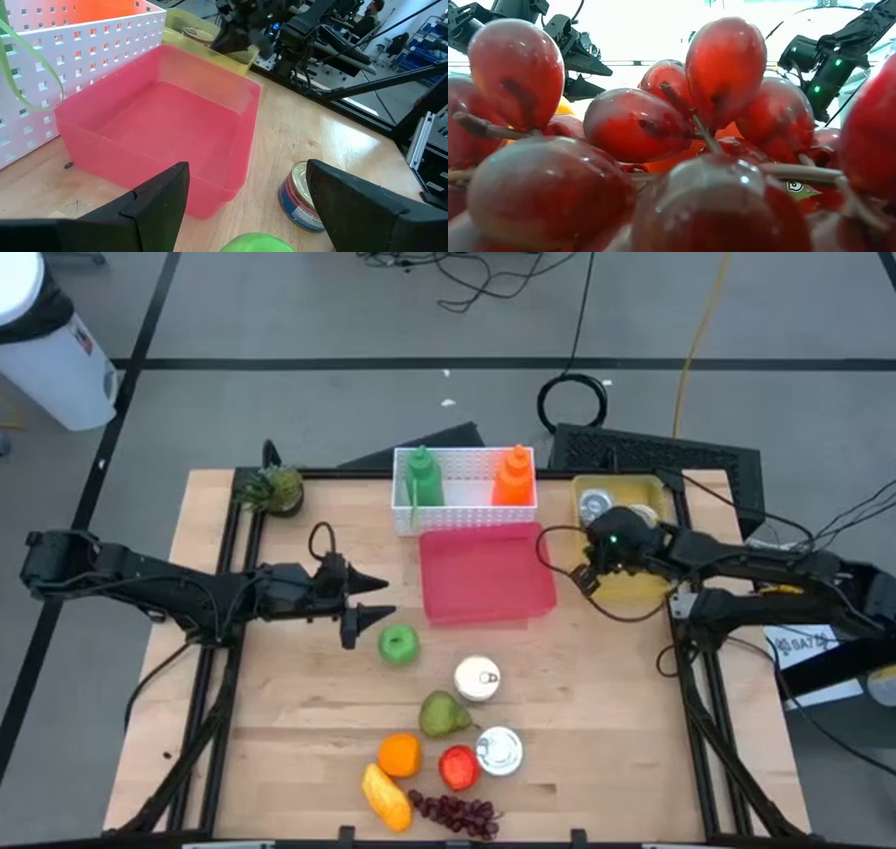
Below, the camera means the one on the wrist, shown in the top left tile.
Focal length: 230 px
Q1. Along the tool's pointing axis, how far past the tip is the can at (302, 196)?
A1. about 0.12 meters

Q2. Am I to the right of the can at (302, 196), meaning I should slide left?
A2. no

